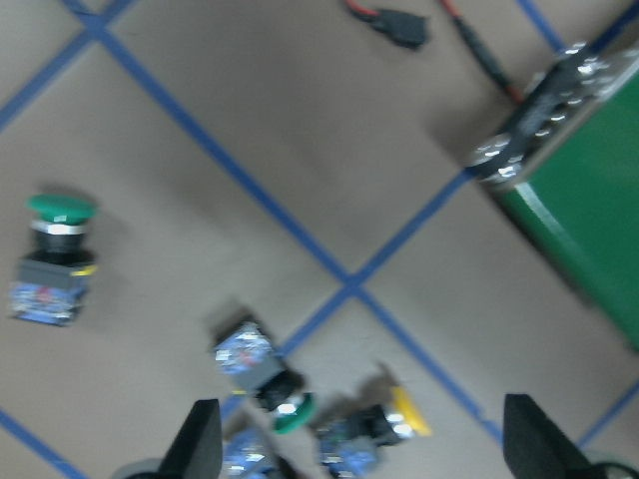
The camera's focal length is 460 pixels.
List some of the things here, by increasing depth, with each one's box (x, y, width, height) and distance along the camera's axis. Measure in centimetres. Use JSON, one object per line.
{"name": "green push button switch", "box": [27, 195, 70, 31], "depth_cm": 27.4}
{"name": "green box", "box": [494, 74, 145, 275], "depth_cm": 28.4}
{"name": "black cable connector", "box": [370, 9, 59, 41], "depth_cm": 31.3}

